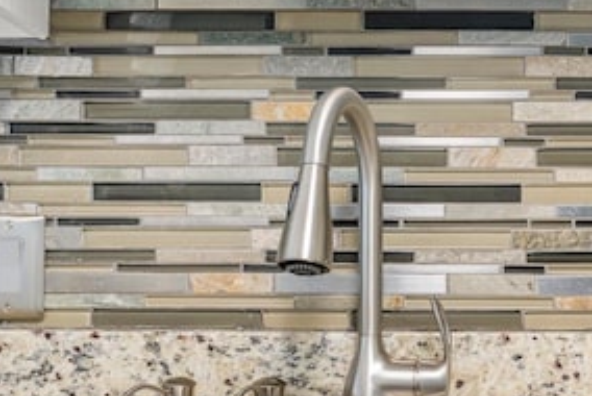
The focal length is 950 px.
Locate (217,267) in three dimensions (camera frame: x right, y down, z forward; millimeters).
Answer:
(-98, 90, 1220)

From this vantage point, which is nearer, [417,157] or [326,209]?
[326,209]

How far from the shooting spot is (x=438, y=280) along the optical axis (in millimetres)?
1187

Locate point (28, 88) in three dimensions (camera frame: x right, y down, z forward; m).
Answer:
(-0.34, -0.14, 1.26)

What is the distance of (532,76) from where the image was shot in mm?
1195

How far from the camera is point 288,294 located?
1.20m

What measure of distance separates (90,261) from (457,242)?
469mm

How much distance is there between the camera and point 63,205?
1.25 m

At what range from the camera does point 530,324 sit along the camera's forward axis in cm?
117

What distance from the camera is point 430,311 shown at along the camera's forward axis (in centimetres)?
118

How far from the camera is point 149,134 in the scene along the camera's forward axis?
49.0 inches

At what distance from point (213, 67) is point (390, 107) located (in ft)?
0.76

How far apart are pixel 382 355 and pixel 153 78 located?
1.53 feet

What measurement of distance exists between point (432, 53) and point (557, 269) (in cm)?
32

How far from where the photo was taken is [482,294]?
118cm

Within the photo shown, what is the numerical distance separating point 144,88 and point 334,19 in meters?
0.26

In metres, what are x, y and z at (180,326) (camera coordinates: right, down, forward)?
(-0.15, 0.16, 1.22)

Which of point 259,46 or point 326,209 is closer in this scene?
point 326,209

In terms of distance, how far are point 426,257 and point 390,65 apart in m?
0.25

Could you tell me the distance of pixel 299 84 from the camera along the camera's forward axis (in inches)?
48.4
